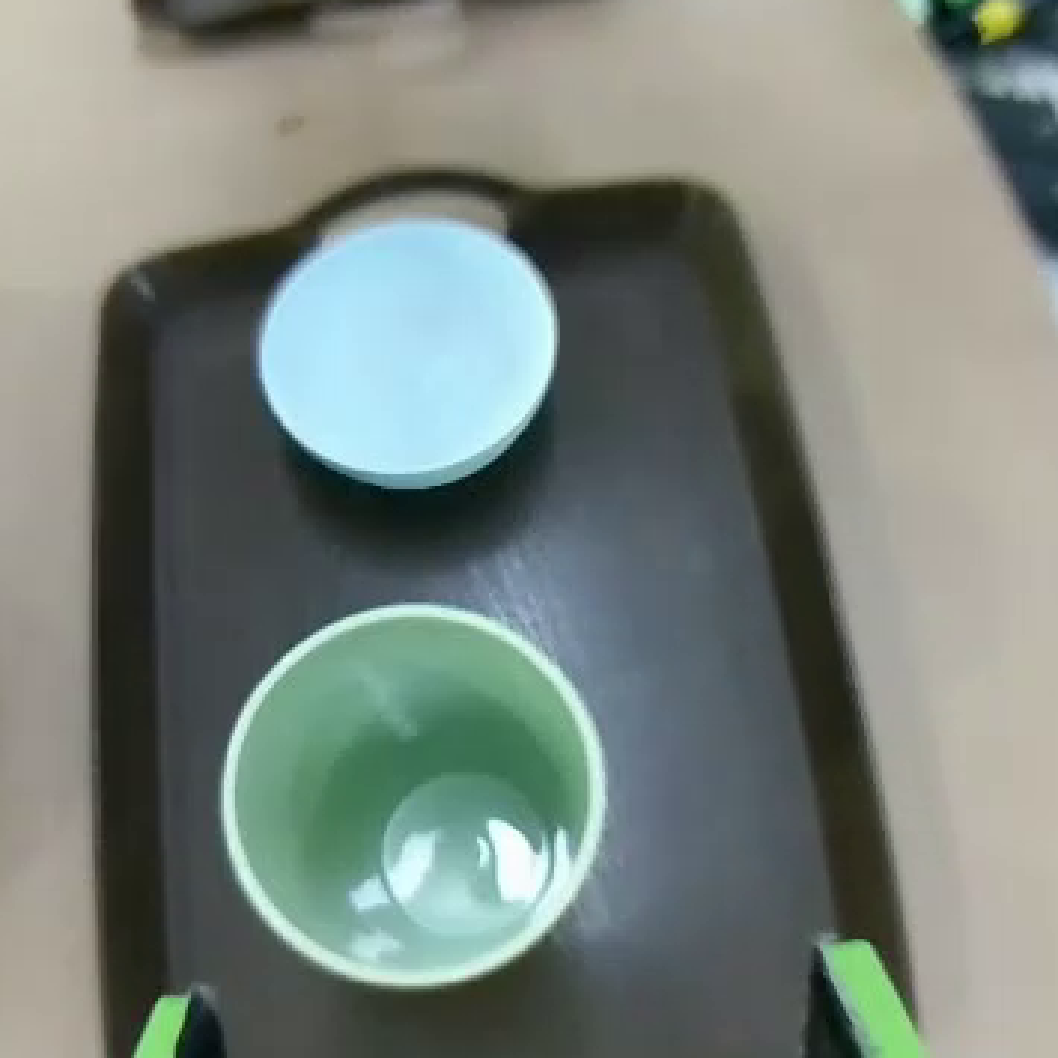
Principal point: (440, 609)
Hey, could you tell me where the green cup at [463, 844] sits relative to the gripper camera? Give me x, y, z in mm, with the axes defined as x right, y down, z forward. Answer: (8, 85, 389)
